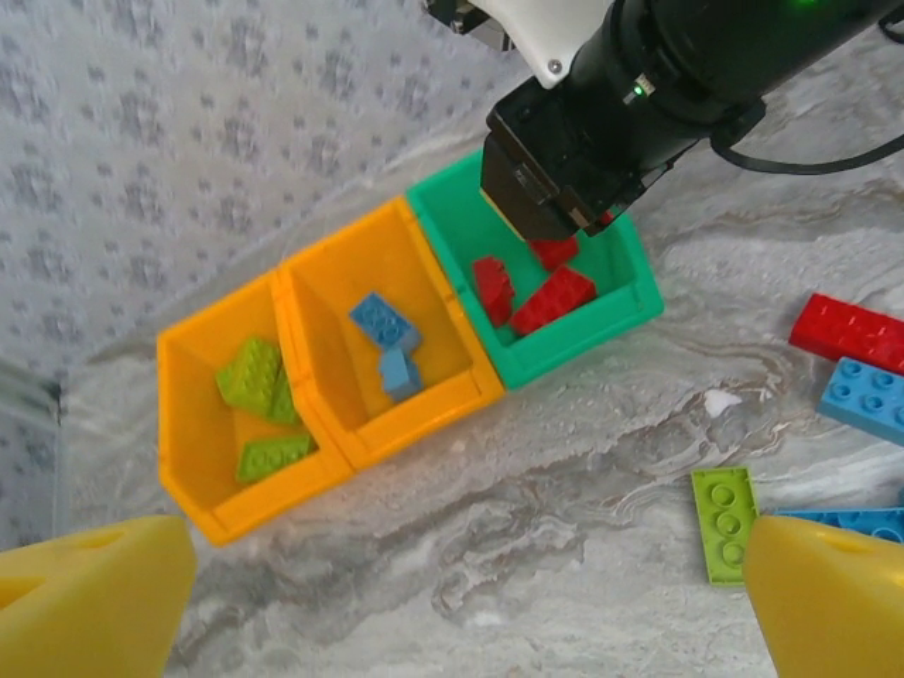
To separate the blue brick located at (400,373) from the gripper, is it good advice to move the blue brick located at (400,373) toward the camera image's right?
no

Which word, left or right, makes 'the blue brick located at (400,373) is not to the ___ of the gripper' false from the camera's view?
left

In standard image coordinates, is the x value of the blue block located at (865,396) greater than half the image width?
yes

